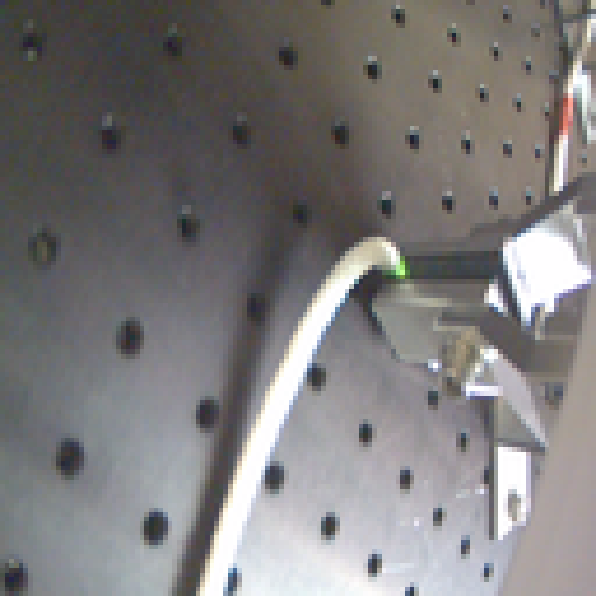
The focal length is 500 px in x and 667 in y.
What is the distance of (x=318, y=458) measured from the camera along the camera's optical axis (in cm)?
13.8

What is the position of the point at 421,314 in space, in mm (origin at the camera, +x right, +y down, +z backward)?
(34, 2, -130)

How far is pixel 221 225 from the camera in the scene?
0.12 metres

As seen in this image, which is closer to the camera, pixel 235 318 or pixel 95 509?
pixel 95 509

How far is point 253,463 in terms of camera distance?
114mm

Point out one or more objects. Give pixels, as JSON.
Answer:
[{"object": "cable", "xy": [291, 398]}]

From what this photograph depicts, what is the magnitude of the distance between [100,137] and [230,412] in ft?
0.19

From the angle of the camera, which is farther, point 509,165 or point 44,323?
point 509,165

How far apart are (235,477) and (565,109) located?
235mm

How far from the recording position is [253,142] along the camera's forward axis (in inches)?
4.98

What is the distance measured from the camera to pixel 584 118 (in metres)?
0.26

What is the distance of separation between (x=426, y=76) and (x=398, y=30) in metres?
0.02

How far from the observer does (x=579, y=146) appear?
264 millimetres

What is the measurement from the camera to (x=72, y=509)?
97 millimetres

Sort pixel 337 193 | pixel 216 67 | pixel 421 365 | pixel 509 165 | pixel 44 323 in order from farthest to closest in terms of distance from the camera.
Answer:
pixel 509 165, pixel 421 365, pixel 337 193, pixel 216 67, pixel 44 323

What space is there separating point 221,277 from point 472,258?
6.6cm

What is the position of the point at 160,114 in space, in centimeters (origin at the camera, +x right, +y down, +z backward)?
(-3.2, -3.3, -11.1)

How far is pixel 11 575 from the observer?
102 millimetres
